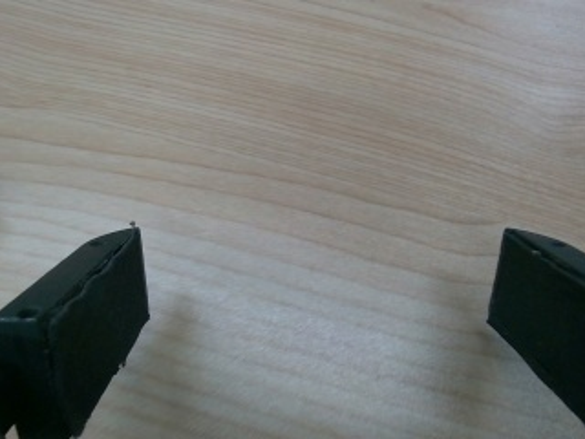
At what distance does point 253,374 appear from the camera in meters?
0.099

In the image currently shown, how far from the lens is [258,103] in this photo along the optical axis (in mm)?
140

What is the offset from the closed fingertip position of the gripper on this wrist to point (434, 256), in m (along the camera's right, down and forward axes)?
(0.034, 0.004, 0.001)

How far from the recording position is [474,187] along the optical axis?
12.4 centimetres

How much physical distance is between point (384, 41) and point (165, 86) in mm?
85

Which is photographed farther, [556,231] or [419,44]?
[419,44]

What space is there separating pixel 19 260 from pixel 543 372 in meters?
0.133

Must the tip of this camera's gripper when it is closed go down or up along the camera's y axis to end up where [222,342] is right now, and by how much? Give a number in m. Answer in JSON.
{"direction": "down", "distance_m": 0.026}

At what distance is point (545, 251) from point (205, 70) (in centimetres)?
12.4

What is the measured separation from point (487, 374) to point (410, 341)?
0.020m

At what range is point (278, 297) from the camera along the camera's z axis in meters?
0.108

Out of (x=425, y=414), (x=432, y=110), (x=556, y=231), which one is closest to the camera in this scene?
(x=425, y=414)

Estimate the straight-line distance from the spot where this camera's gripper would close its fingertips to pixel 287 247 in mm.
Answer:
8

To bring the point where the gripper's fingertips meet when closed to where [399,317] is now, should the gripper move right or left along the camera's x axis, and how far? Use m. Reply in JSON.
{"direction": "right", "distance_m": 0.022}

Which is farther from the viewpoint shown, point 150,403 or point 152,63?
point 152,63

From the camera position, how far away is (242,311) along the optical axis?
106 mm

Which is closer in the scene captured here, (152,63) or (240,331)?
(240,331)

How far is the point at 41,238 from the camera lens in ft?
0.380

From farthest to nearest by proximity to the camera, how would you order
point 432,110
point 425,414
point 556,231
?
1. point 432,110
2. point 556,231
3. point 425,414

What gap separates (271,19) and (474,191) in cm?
10.3

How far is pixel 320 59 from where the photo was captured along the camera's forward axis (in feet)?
0.488

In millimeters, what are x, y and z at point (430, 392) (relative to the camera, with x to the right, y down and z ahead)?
(34, 42, 97)

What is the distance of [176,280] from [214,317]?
0.051 feet

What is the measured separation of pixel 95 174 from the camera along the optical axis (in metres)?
0.126

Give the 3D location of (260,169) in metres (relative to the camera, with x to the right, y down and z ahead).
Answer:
(-0.010, -0.016, 0.127)

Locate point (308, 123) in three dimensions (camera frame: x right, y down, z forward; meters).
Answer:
(0.005, -0.033, 0.135)

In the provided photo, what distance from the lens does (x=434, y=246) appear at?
115 millimetres
